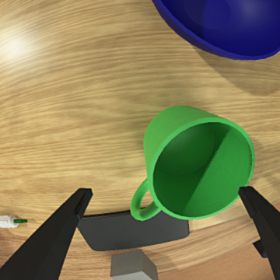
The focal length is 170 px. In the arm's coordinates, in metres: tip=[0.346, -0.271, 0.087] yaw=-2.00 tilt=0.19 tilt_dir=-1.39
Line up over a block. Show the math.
Block: at (133, 267)
Where the gripper would land: (153, 148)
Error right in the image ~ -0.041 m
Error up in the image ~ -0.176 m
Image right, in the arm's axes = (cos(yaw), sin(yaw)) = (cos(-2.00), sin(-2.00)) = (-0.416, -0.909)
Image up, in the arm's axes = (-sin(yaw), cos(yaw)) = (0.909, -0.416)
Move = error right * image right + error up * image up = -0.041 * (-0.416, -0.909) + (-0.176) * (0.909, -0.416) = (-0.143, 0.110) m
Goal = tip + move = (0.346, -0.271) + (-0.143, 0.110) = (0.203, -0.161) m
Distance to move = sqrt((-0.143)**2 + 0.110**2) = 0.180 m
Lined up before the move (within 0.02 m)? 0.180 >= 0.02, so no
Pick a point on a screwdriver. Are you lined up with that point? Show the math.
Screwdriver: at (9, 221)
Where the gripper would land: (153, 148)
Error right in the image ~ -0.234 m
Error up in the image ~ -0.106 m
Image right, in the arm's axes = (cos(yaw), sin(yaw)) = (cos(-2.00), sin(-2.00)) = (-0.416, -0.909)
Image up, in the arm's axes = (-sin(yaw), cos(yaw)) = (0.909, -0.416)
Move = error right * image right + error up * image up = -0.234 * (-0.416, -0.909) + (-0.106) * (0.909, -0.416) = (0.001, 0.257) m
Goal = tip + move = (0.346, -0.271) + (0.001, 0.257) = (0.347, -0.014) m
Distance to move = sqrt(0.001**2 + 0.257**2) = 0.257 m
Lined up (within 0.02 m)? 0.257 >= 0.02, so no
